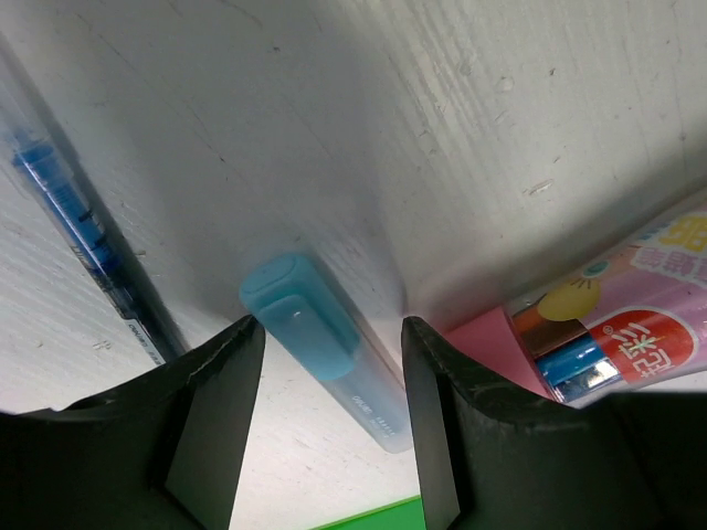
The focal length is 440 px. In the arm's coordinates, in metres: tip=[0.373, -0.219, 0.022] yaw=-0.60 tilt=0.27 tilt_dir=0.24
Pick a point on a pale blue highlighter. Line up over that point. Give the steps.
Pale blue highlighter: pixel (326, 353)
Going straight down, the gripper lands at: (329, 318)
Gap right in the picture ≈ -0.004 m
Gap up in the picture ≈ 0.000 m
Picture right, in the arm's axes = (cos(yaw), sin(yaw)) = (cos(-0.60), sin(-0.60)) = (0.825, -0.565)
Picture up, in the arm's axes = (-sin(yaw), cos(yaw)) = (0.565, 0.825)
Move = gap right × picture right + gap up × picture up = -0.004 × (0.825, -0.565) + 0.000 × (0.565, 0.825) = (-0.003, 0.002) m
Target = tip + move = (0.373, -0.219) + (-0.003, 0.002) = (0.370, -0.217) m
Length of the move = √((-0.003)² + 0.002²) = 0.004 m
Lined up already (within 0.02 m)? 0.004 < 0.02, so yes
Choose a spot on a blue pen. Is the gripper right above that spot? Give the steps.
Blue pen: pixel (77, 221)
Going straight down, the gripper lands at: (329, 318)
Gap right in the picture ≈ -0.065 m
Gap up in the picture ≈ 0.047 m
Picture right, in the arm's axes = (cos(yaw), sin(yaw)) = (cos(-0.60), sin(-0.60)) = (0.825, -0.565)
Picture up, in the arm's axes = (-sin(yaw), cos(yaw)) = (0.565, 0.825)
Move = gap right × picture right + gap up × picture up = -0.065 × (0.825, -0.565) + 0.047 × (0.565, 0.825) = (-0.027, 0.075) m
Target = tip + move = (0.373, -0.219) + (-0.027, 0.075) = (0.346, -0.144) m
Length of the move = √((-0.027)² + 0.075²) = 0.080 m
Lined up (within 0.02 m)? 0.080 ≥ 0.02, so no
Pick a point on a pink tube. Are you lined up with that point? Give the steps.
Pink tube: pixel (641, 298)
Going straight down, the gripper lands at: (329, 318)
Gap right in the picture ≈ 0.081 m
Gap up in the picture ≈ 0.027 m
Picture right, in the arm's axes = (cos(yaw), sin(yaw)) = (cos(-0.60), sin(-0.60)) = (0.825, -0.565)
Picture up, in the arm's axes = (-sin(yaw), cos(yaw)) = (0.565, 0.825)
Move = gap right × picture right + gap up × picture up = 0.081 × (0.825, -0.565) + 0.027 × (0.565, 0.825) = (0.082, -0.023) m
Target = tip + move = (0.373, -0.219) + (0.082, -0.023) = (0.455, -0.242) m
Length of the move = √(0.082² + (-0.023)²) = 0.085 m
Lined up (within 0.02 m)? 0.085 ≥ 0.02, so no
